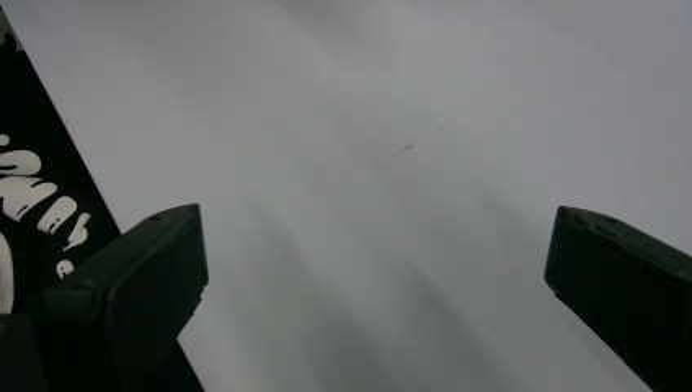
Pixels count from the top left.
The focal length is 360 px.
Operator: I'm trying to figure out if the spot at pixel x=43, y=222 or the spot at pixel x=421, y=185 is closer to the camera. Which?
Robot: the spot at pixel x=421, y=185
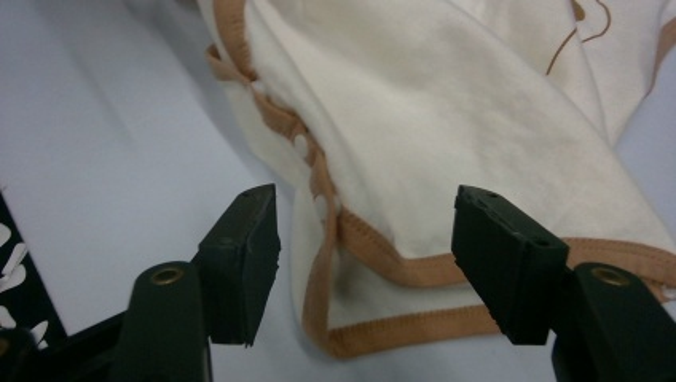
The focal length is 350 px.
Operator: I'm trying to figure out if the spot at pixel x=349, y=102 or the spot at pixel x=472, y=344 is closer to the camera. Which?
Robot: the spot at pixel x=472, y=344
